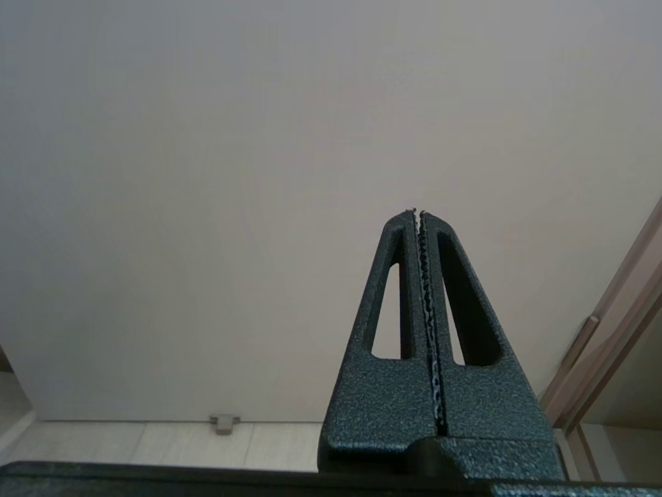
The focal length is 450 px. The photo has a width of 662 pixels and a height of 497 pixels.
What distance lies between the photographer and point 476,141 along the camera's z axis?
1.628 ft

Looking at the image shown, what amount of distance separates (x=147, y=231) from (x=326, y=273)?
0.24m

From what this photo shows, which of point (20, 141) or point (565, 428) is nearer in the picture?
point (20, 141)

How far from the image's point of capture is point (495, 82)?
456 mm

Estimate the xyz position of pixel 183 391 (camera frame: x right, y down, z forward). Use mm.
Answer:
(-254, 248, 786)

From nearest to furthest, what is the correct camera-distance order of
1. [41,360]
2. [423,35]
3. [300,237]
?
[423,35] → [300,237] → [41,360]

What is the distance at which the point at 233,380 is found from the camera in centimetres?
76.9

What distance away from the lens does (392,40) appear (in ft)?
1.43

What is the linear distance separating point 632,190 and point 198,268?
1.906 ft

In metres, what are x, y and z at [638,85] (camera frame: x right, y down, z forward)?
(0.338, -0.179, 0.448)

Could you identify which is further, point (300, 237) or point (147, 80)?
point (300, 237)

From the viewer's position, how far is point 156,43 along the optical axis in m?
0.45

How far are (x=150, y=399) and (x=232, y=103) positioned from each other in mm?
572

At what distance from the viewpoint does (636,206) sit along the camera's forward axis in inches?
21.28

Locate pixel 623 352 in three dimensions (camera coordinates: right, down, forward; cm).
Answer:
(47.8, 17.0, 66.8)

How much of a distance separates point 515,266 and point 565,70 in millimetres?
271

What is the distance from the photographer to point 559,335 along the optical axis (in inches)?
27.48

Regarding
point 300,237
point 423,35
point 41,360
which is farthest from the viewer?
point 41,360

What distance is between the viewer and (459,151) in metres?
0.51

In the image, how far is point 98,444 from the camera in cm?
78.8

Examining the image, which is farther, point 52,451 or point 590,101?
point 52,451

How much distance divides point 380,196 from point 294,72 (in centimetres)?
17.5

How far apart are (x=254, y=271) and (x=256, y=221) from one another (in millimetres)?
84
